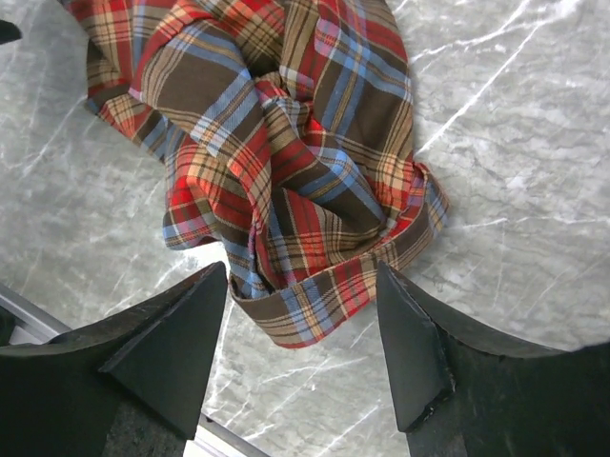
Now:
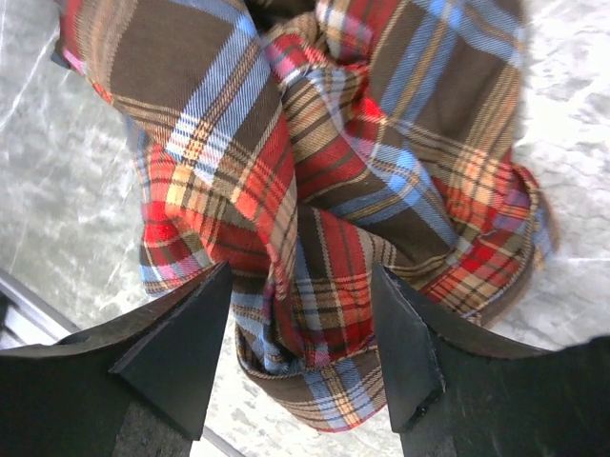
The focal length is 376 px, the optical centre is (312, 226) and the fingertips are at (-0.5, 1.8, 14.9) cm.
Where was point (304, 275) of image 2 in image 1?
[277, 233]
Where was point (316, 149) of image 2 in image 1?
[284, 145]
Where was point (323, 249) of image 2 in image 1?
[290, 215]
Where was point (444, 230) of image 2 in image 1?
[374, 207]
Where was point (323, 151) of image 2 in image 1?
[288, 147]
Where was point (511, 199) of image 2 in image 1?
[415, 183]
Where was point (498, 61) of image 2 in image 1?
[396, 98]
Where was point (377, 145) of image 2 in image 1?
[322, 148]
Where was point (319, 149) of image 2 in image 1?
[285, 145]
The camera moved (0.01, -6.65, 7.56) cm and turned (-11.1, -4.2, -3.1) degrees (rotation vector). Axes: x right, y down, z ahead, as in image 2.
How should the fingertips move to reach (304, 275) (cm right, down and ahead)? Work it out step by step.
In image 1: (277, 233)
Lens distortion: small
Without the rotation = (277, 233) rotated by (11.1, 4.2, 3.1) degrees = (306, 158)
Disparity in y = 158 - 275 = -117 px
Pixels from centre = 158 - 226 = -68 px
Depth = (focal length · move down - pixels from centre · move ahead) / disparity = (376 · (-6.65) - (-68) · 7.56) / (-117) = (-2500.4 - (-514.08)) / (-117) = -1986.32 / (-117) = 17.0 cm
Right of the camera = (x - centre x) · depth / focal length = (304 - 312) · 17.0 / 376 = -0.4 cm
Down from the camera = (y - centre y) · depth / focal length = (275 - 226) · 17.0 / 376 = 2.2 cm
Offset = (right, down, depth) - fingertips = (-0.4, 2.2, 17.0) - (-0.5, 1.8, 14.9) = (0.1, 0.4, 2.1) cm
Is that point where the fingertips would close? no
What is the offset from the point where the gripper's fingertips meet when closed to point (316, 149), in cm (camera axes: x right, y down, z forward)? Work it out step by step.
In image 1: (284, 145)
Lens distortion: small
Without the rotation = (284, 145) rotated by (11.1, 4.2, 3.1) degrees = (318, 64)
Disparity in y = 64 - 149 = -85 px
Pixels from centre = 64 - 226 = -162 px
Depth = (focal length · move down - pixels from centre · move ahead) / disparity = (376 · (-6.65) - (-162) · 7.56) / (-85) = (-2500.4 - (-1224.72)) / (-85) = -1275.68 / (-85) = 15.0 cm
Right of the camera = (x - centre x) · depth / focal length = (316 - 312) · 15.0 / 376 = 0.2 cm
Down from the camera = (y - centre y) · depth / focal length = (149 - 226) · 15.0 / 376 = -3.1 cm
Offset = (right, down, depth) - fingertips = (0.2, -3.1, 15.0) - (-0.5, 1.8, 14.9) = (0.7, -4.9, 0.1) cm
Is that point where the fingertips would close? no
